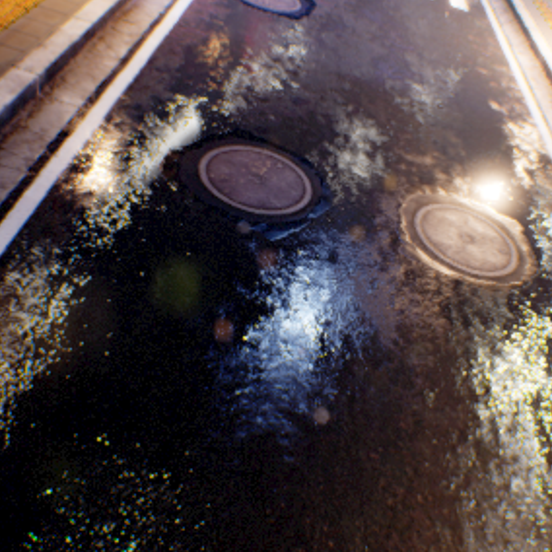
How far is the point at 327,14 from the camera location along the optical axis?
9436 millimetres

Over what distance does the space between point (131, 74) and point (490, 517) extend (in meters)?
5.29

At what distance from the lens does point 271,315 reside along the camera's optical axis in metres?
4.46

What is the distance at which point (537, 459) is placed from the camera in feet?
13.4

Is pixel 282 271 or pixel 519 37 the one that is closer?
pixel 282 271

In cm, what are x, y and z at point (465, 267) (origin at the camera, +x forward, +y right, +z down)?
(546, 171, -9)

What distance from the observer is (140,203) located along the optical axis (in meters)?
5.01

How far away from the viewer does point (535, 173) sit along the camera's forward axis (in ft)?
23.6

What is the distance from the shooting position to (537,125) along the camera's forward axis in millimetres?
8346

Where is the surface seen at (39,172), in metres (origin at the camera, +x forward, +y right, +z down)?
(4.99, -1.83, -0.83)

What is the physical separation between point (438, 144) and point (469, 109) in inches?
55.9

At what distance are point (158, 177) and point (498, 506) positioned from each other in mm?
3583

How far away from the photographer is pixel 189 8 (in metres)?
8.18

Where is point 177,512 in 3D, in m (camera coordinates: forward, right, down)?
(3.29, -0.49, 1.20)

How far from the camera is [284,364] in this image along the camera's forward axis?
13.7ft

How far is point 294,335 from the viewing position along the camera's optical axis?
172 inches

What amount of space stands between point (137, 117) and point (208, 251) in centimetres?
190

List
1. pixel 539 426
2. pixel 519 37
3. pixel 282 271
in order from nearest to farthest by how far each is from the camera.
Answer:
pixel 539 426 < pixel 282 271 < pixel 519 37

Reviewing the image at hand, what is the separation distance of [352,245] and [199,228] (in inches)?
51.6

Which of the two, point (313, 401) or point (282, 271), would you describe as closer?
point (313, 401)

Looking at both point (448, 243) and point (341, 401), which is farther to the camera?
point (448, 243)

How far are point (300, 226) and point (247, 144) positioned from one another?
1241 millimetres

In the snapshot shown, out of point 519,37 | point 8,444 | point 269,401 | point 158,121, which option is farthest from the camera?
point 519,37
